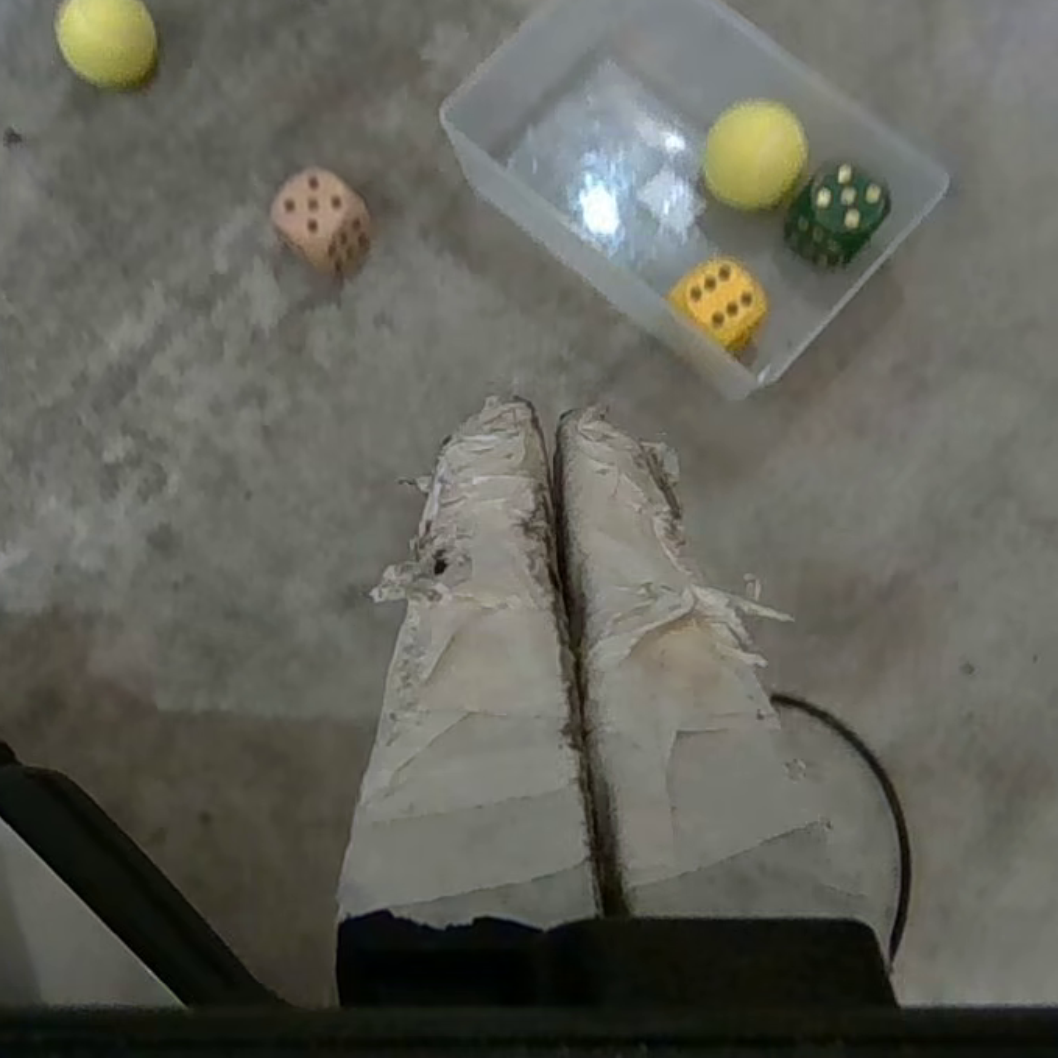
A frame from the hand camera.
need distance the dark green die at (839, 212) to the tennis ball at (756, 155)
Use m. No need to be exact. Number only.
0.06
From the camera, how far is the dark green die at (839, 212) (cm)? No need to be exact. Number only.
62
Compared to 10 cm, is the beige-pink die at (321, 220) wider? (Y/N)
N.
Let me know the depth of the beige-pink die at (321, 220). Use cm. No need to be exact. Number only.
65
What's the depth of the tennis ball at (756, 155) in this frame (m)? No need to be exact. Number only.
0.63
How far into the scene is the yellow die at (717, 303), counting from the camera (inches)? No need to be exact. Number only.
24
